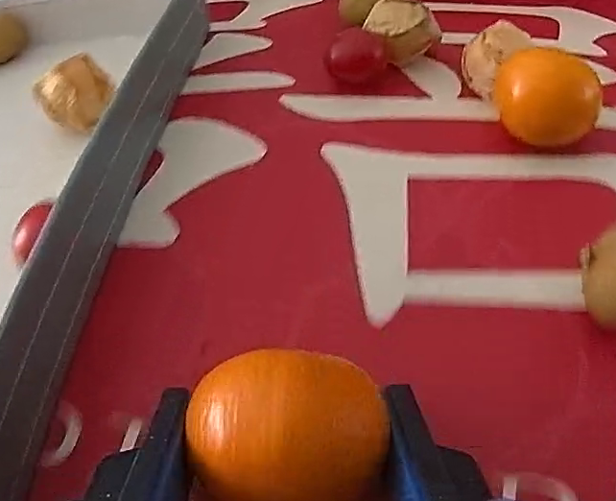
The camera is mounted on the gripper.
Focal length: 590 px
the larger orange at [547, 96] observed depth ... 167 mm
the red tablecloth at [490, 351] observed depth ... 138 mm
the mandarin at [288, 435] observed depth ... 93 mm
